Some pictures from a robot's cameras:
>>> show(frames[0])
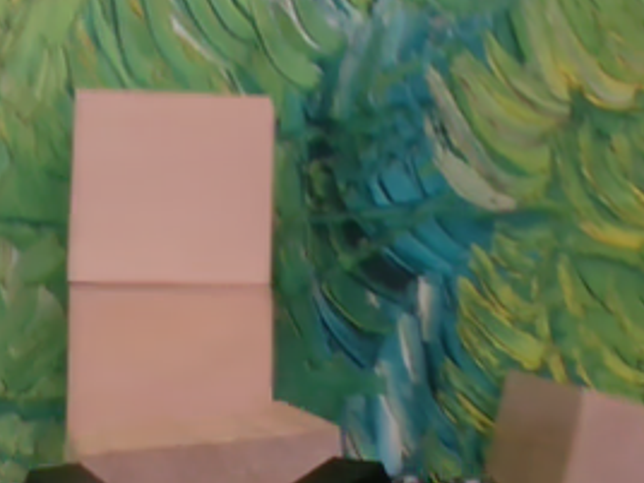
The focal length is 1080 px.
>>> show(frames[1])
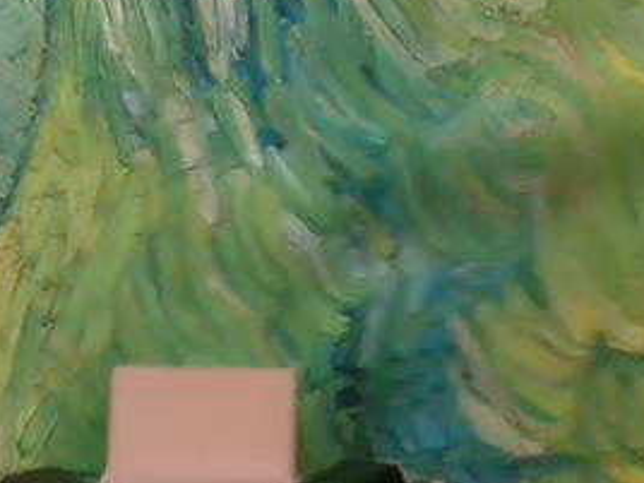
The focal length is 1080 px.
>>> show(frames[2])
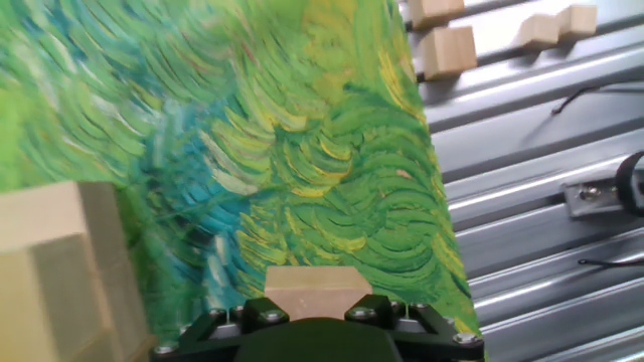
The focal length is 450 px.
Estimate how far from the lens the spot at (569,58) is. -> approximately 0.417 m
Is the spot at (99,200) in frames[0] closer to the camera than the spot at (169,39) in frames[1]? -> yes
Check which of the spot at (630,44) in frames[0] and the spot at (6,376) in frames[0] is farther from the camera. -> the spot at (630,44) in frames[0]
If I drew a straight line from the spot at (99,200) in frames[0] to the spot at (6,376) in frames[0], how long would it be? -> approximately 0.081 m
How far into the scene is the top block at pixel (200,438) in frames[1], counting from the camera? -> approximately 0.349 m
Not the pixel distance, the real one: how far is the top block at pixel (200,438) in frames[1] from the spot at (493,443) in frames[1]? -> approximately 0.129 m
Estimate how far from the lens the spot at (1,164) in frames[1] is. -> approximately 0.409 m
